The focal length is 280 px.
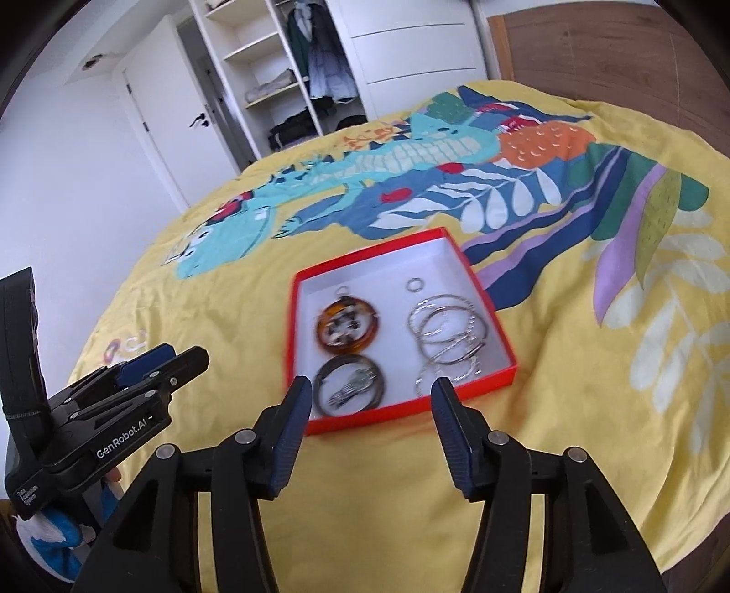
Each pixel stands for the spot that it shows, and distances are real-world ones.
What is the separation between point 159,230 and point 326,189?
6.821 ft

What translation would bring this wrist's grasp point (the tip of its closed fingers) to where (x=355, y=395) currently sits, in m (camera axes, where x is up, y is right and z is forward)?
(-0.044, -0.017, 0.133)

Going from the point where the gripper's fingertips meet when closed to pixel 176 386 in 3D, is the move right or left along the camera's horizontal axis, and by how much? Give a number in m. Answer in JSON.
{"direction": "left", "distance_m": 0.121}

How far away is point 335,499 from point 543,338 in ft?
0.779

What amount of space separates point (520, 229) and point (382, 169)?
0.383 metres

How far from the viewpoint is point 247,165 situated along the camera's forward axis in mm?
1701

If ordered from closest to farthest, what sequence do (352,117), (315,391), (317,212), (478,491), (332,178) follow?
(478,491) → (315,391) → (317,212) → (332,178) → (352,117)

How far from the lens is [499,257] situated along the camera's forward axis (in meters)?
0.318

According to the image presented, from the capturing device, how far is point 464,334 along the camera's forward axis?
0.269m

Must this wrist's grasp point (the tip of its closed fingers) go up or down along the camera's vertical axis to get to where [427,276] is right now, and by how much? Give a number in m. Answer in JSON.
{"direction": "up", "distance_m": 0.079}

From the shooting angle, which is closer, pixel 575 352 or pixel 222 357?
pixel 575 352

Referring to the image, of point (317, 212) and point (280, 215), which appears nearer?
point (317, 212)

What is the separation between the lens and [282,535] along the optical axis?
17.8cm

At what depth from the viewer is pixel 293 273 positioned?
0.428m

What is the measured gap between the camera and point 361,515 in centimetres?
18.1

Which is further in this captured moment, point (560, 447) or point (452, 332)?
point (452, 332)

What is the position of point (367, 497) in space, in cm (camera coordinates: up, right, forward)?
(-14.9, -0.3, 19.0)

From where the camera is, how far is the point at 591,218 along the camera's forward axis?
0.293 m

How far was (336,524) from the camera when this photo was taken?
17.9 cm

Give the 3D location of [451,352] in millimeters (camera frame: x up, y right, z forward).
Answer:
(-40, 77, 263)

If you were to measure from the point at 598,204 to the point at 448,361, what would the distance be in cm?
33.2

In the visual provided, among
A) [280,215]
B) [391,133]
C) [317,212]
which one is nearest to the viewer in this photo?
[317,212]

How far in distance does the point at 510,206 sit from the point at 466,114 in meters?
0.564

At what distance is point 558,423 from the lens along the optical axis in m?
0.177

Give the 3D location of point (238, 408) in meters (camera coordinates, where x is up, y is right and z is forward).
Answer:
(-0.112, -0.154, 0.285)

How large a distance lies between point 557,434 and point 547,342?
0.270 ft

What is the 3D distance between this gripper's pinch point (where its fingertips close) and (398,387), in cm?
13.4
